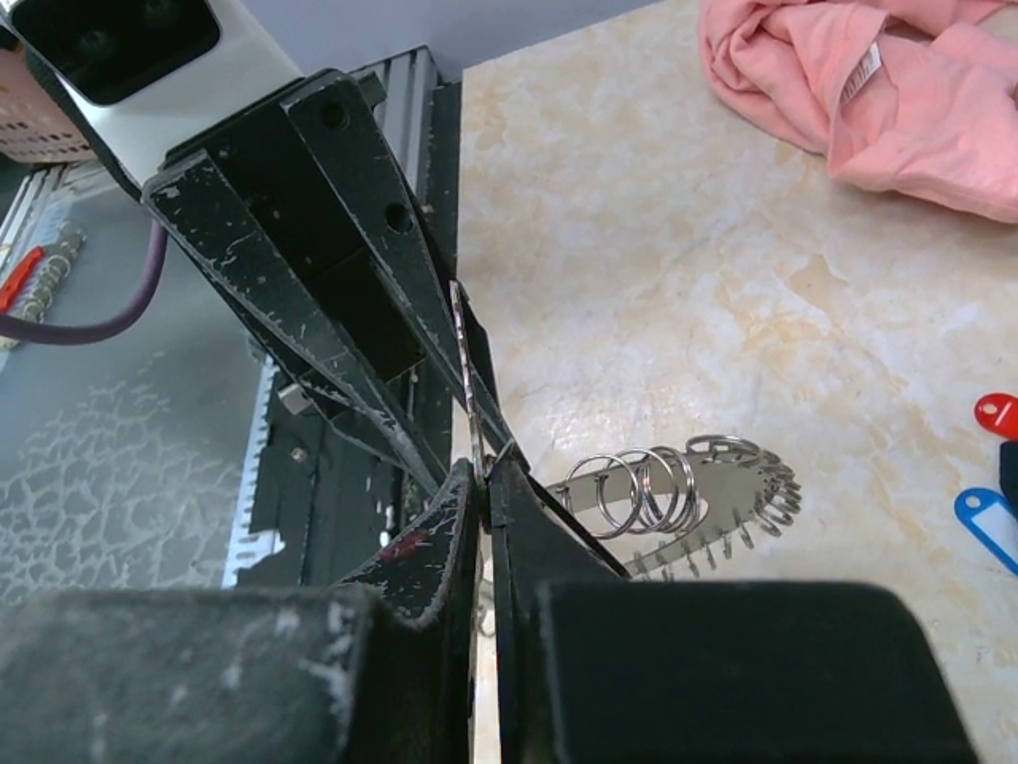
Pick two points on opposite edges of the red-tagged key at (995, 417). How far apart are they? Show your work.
True size ≈ 2.1 cm
Edge pixels: (995, 393), (995, 433)
Apparent size = 433 − 393 = 40 px
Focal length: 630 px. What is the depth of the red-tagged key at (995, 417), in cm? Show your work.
Distance from the camera = focal length × true size / apparent size = 630 × 2.1 / 40 = 33.1 cm
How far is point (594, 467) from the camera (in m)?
0.38
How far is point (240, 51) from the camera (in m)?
0.18
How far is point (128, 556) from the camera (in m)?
0.46
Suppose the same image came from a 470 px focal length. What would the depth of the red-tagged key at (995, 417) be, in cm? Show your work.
Distance from the camera = focal length × true size / apparent size = 470 × 2.1 / 40 = 24.7 cm
